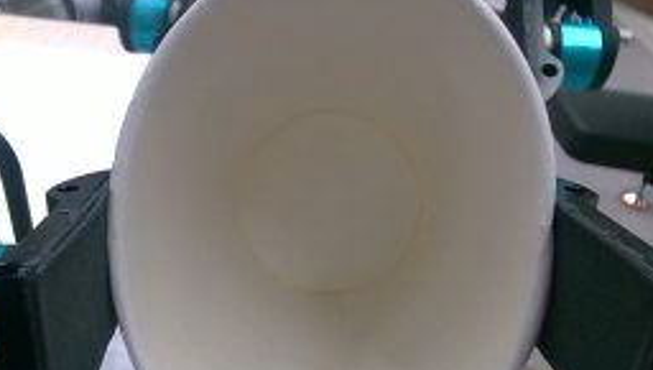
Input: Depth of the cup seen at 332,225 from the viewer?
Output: Approximately 11.3 cm.
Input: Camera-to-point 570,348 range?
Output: Approximately 8.4 cm.
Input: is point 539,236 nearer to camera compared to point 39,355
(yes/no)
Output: No.
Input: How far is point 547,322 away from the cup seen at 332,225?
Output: Approximately 4.3 cm.
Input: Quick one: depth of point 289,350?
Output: Approximately 10.0 cm.
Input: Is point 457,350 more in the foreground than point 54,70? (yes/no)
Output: Yes.
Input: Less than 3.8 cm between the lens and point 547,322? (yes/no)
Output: No.
